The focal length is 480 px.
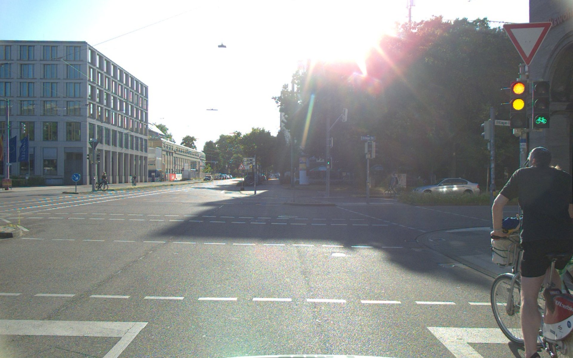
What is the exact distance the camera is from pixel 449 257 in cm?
1005

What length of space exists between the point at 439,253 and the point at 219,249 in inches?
189

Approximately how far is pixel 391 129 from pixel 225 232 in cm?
3219

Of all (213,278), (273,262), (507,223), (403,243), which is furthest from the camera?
(403,243)

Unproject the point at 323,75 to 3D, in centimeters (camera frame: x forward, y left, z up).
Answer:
(4812, -323, 958)

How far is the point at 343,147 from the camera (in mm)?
44830

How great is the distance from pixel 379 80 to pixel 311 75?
29.5 feet

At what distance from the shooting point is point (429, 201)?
962 inches

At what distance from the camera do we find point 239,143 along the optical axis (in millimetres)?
78716

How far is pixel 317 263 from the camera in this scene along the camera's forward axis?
888 cm

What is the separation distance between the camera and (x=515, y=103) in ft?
27.9

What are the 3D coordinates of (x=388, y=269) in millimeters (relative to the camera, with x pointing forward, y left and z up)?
(8566, -1723, -1586)

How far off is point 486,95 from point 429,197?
2313cm

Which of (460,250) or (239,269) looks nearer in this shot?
(239,269)

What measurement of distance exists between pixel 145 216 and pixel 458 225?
11.1 m

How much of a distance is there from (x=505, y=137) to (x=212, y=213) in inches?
1268

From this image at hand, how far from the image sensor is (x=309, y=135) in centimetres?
5149

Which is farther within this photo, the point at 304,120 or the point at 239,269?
the point at 304,120

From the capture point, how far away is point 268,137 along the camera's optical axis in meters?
77.3

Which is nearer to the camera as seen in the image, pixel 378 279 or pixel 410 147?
pixel 378 279

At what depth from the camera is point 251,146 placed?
254 feet

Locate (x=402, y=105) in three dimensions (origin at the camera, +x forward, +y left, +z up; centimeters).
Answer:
(4274, -990, 599)

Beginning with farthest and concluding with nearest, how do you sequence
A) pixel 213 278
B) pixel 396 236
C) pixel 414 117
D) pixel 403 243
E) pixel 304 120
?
pixel 304 120, pixel 414 117, pixel 396 236, pixel 403 243, pixel 213 278
